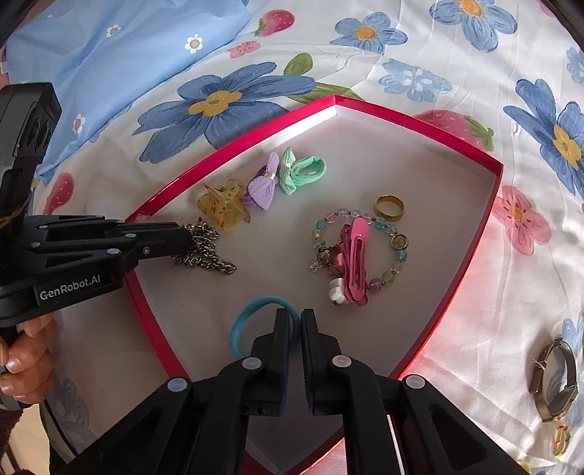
Going straight from the red-rimmed box lid at pixel (461, 148) to point (413, 66) covers 227 mm.
Going straight from point (413, 248) to point (351, 274) covers 54 mm.
Going straight from point (302, 232) to point (307, 436) covers 128 mm.
Going straight from point (96, 194) to point (234, 332) covers 267 mm.
Between the red-rimmed box lid at pixel (461, 148) and point (413, 66), the lens is nearest to the red-rimmed box lid at pixel (461, 148).
